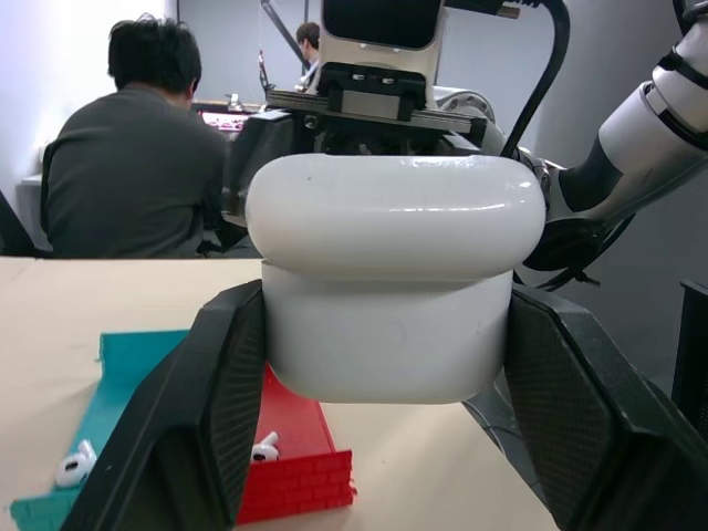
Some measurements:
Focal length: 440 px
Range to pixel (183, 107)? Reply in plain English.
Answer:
From the lens, pixel (183, 107) is about 0.963 m away.
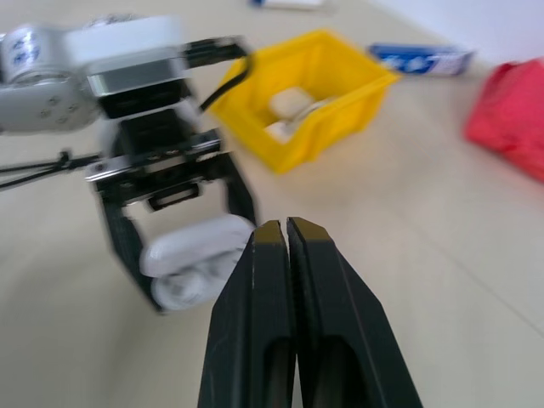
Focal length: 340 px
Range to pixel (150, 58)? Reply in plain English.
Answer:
From the lens, pixel (150, 58) is about 0.160 m away.
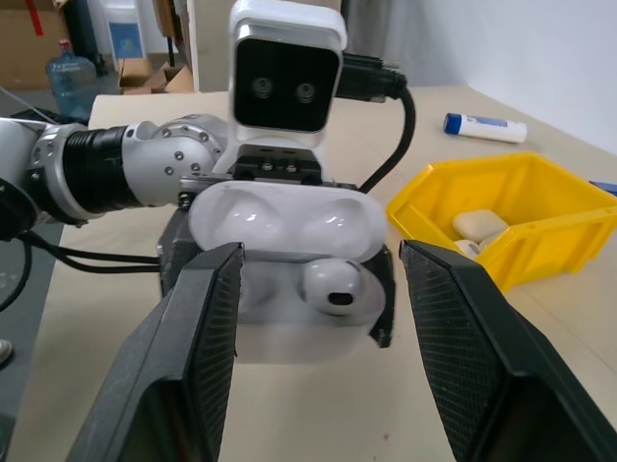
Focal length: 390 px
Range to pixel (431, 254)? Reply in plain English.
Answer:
From the lens, pixel (431, 254) is about 0.087 m away.
